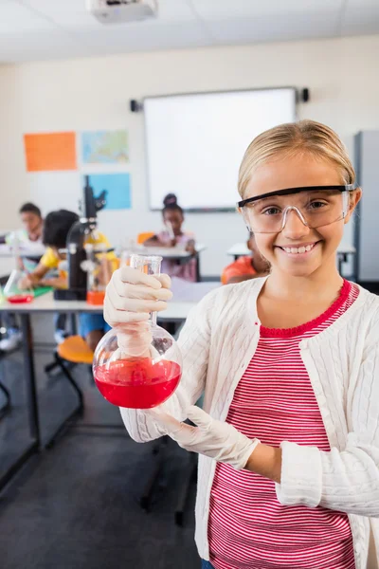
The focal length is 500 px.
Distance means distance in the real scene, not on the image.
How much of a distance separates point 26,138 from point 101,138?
1097mm

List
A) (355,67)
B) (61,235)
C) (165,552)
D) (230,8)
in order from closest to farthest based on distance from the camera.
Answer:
(165,552)
(61,235)
(230,8)
(355,67)

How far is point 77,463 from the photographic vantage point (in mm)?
2588

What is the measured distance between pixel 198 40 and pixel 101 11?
2.66 meters

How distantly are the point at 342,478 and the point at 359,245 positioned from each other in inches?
215

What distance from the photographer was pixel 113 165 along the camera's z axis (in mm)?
6488

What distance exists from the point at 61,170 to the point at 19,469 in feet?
16.0

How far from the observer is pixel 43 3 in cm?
441

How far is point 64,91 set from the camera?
6.48m

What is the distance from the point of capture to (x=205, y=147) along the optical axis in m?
6.25

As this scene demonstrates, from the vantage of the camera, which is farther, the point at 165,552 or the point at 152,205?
the point at 152,205

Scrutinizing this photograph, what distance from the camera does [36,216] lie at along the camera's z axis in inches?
187

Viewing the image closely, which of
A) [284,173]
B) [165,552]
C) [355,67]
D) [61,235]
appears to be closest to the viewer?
[284,173]

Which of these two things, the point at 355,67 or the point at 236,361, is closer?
the point at 236,361

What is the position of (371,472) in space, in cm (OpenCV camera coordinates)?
(26, 27, 72)

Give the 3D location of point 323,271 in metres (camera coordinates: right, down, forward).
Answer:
(0.24, -0.02, 0.88)

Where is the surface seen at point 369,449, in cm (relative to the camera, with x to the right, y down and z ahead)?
(26, 24, 73)

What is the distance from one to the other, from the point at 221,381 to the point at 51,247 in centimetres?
263

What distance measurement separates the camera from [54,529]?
6.91ft

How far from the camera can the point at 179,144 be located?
629 cm

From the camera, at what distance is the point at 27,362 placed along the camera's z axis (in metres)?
2.71

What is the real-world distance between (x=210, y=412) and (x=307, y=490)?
0.87ft
